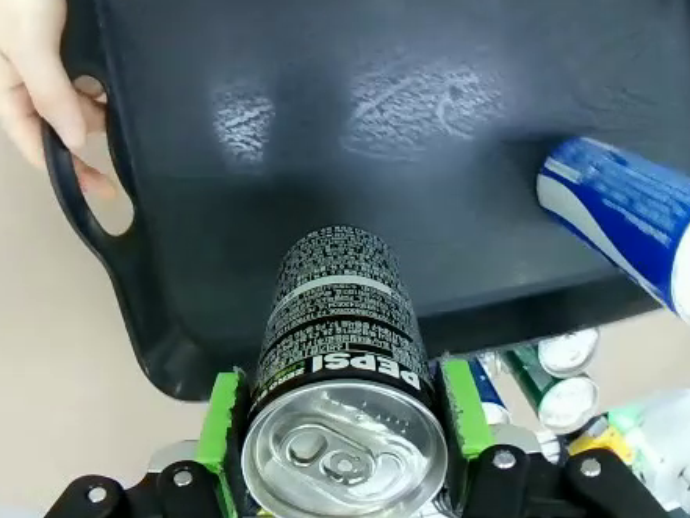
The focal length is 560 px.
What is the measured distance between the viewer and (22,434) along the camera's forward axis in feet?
1.792

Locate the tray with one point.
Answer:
(395, 97)

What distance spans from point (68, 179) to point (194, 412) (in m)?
0.348

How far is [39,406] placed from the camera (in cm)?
53.5

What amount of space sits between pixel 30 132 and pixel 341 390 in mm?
228

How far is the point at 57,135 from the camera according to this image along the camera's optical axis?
0.258 m

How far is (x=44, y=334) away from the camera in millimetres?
506

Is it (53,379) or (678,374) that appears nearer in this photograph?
(53,379)

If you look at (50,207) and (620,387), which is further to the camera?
(620,387)

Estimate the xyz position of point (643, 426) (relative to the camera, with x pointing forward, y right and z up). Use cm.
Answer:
(77.0, 46.8, -25.7)

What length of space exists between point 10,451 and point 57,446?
0.223 feet

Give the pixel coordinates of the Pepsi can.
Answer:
[340,377]

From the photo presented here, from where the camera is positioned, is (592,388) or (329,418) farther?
(592,388)

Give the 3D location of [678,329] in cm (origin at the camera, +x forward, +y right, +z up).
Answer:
(57.0, 38.4, -7.9)

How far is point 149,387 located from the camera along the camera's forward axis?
53.6 centimetres

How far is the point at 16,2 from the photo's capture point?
22.4 cm

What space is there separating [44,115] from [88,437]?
427 millimetres

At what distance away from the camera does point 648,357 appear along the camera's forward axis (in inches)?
22.79

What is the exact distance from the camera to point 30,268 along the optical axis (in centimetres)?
48.2
